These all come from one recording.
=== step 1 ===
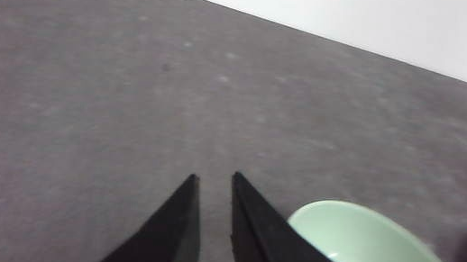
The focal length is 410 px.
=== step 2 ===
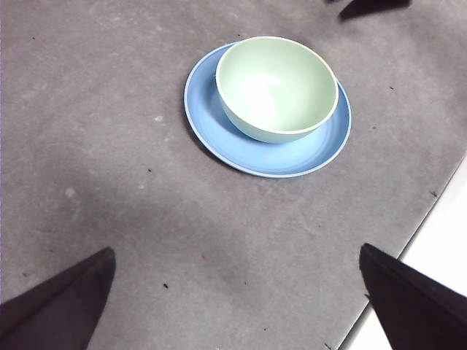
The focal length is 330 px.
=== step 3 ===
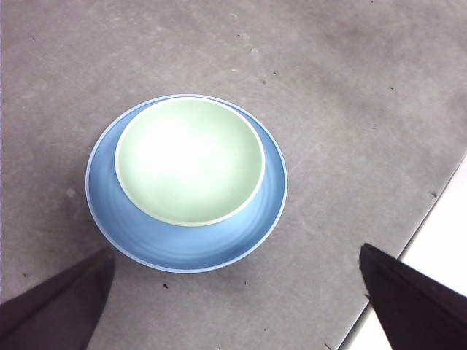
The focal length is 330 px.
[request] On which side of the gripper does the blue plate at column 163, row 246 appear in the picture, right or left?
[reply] left
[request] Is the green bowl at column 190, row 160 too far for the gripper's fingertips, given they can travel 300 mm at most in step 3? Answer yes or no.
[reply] no
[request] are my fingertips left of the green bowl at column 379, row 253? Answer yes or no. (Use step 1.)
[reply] yes
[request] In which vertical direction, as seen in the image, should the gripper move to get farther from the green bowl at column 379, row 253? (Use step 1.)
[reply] up
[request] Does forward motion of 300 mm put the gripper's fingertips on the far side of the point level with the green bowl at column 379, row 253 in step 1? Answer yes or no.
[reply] yes
